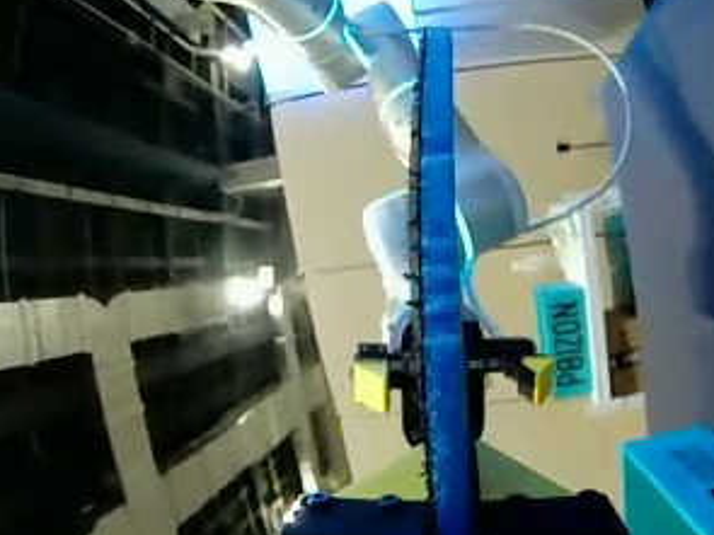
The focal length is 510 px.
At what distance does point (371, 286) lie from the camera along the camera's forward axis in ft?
7.885

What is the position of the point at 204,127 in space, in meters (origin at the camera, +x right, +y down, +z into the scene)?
(-1.980, -1.730, 6.135)

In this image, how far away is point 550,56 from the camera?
6.521 ft

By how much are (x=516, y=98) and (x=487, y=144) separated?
0.243 m

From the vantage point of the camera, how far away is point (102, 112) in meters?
4.630

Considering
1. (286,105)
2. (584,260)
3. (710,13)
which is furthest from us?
(286,105)

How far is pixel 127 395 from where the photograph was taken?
474.2 centimetres

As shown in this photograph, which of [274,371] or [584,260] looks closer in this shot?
[584,260]

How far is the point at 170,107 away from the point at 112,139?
103.9cm

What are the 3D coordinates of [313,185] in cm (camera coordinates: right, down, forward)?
(-20.5, -37.3, 232.9)

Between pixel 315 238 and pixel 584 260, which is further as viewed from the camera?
pixel 315 238

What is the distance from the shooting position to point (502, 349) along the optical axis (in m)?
0.360

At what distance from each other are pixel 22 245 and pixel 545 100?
4195 mm

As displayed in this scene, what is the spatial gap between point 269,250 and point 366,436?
4.885 m

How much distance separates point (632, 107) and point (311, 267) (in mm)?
1809

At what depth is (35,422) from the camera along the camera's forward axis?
12.179 ft

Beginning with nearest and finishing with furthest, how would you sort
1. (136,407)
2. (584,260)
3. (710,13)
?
(710,13), (584,260), (136,407)

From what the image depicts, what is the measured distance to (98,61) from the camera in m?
4.507

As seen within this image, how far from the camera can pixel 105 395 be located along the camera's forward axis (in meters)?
4.499

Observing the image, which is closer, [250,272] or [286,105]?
[286,105]

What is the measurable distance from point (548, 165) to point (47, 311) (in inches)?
166.35

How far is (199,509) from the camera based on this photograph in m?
5.339

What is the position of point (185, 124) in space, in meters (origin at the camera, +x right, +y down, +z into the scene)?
(-2.139, -1.682, 5.824)
